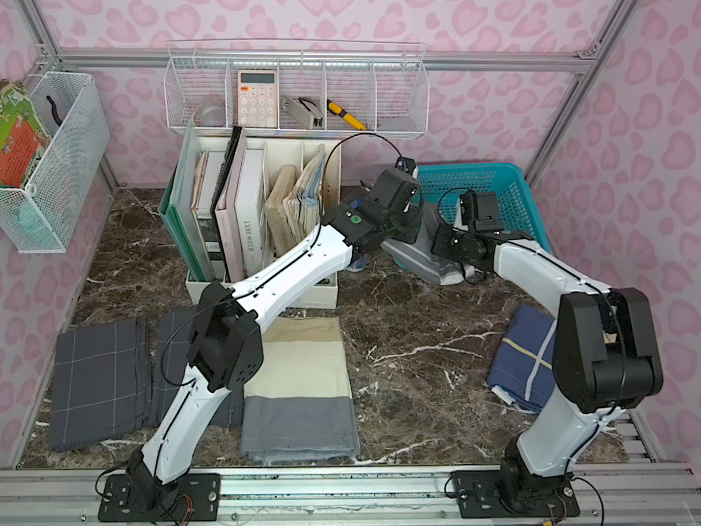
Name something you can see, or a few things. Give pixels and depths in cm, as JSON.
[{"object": "cream and grey folded pillowcase", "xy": [303, 411], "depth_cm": 83.0}, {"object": "clear tape roll", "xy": [214, 117], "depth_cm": 100.0}, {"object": "green red booklet", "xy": [9, 138], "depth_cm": 74.8}, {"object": "yellow utility knife", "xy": [350, 118], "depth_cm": 99.6}, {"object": "pink calculator", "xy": [258, 105], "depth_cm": 96.6}, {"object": "grey stapler", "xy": [301, 107], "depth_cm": 100.9}]
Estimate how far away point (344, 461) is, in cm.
78.5
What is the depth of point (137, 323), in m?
0.947
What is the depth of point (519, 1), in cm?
90.0
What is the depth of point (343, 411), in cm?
83.0
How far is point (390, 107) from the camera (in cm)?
104.2
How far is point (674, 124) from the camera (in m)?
0.801
